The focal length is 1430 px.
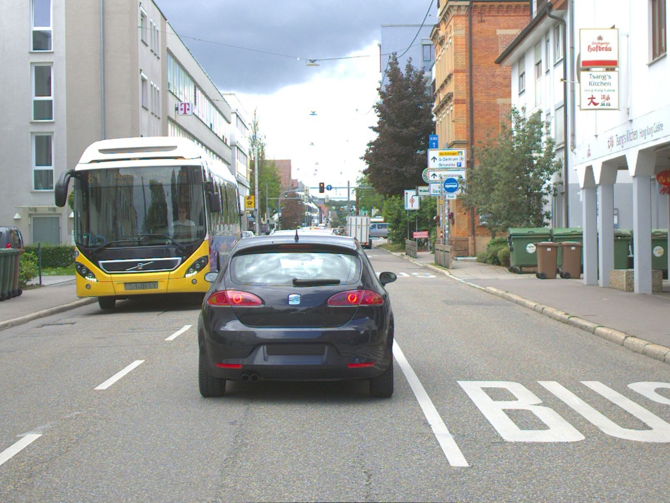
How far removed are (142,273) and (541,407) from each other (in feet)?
52.4

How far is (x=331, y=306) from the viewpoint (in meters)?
12.0

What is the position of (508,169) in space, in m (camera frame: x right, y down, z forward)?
(5.72, -2.69, 47.25)

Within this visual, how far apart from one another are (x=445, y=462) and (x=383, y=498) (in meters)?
1.36

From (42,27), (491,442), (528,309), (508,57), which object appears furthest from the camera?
(508,57)

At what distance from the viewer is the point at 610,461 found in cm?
954

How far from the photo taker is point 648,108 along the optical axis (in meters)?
29.3

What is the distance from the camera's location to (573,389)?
543 inches

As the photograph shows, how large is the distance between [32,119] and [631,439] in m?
49.1

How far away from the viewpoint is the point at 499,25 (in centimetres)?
6525

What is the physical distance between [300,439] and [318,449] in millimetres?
492

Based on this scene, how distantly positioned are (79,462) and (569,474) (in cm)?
323

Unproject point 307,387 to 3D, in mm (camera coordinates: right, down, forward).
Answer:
(-228, 1127, 12036)

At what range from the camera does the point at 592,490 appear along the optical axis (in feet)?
28.1

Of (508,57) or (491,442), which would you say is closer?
(491,442)

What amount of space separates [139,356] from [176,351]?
22.7 inches

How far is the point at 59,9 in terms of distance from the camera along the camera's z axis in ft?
197

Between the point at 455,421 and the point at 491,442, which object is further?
the point at 455,421

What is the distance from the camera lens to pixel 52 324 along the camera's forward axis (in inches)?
972

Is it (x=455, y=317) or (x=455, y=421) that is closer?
(x=455, y=421)

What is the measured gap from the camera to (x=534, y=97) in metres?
57.9

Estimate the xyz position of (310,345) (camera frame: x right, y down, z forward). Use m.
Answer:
(-0.20, 0.77, 11.84)

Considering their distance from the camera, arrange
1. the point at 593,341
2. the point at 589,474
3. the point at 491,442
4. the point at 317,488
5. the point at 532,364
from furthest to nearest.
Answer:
the point at 593,341, the point at 532,364, the point at 491,442, the point at 589,474, the point at 317,488
